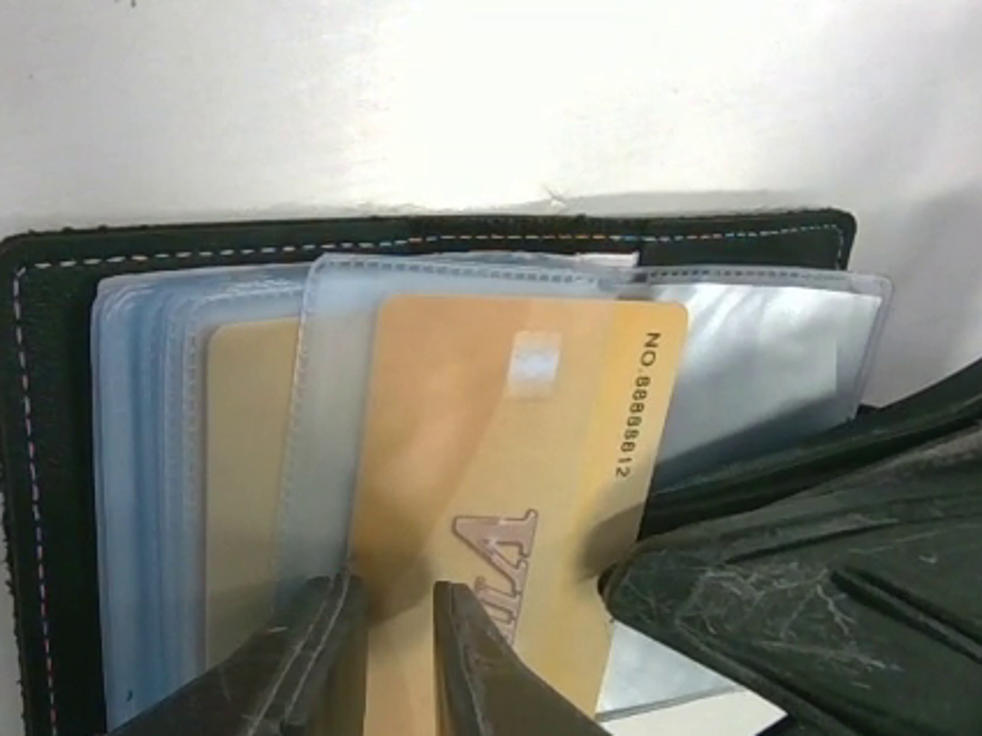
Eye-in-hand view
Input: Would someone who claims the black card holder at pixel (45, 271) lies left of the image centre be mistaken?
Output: no
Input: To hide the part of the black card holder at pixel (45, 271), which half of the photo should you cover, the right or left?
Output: left
